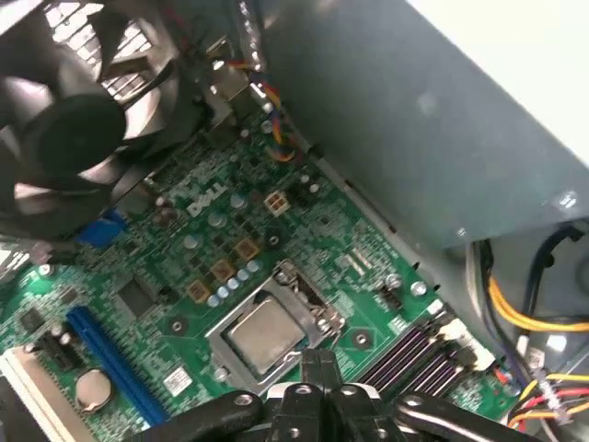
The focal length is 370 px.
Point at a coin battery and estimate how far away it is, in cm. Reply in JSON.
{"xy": [90, 388], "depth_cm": 20.3}
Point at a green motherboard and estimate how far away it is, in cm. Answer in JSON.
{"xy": [230, 230], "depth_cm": 21.8}
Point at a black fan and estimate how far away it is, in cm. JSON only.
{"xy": [65, 120], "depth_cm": 11.5}
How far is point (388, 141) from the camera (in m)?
0.140
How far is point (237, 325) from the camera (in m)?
0.205
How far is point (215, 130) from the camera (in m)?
0.199
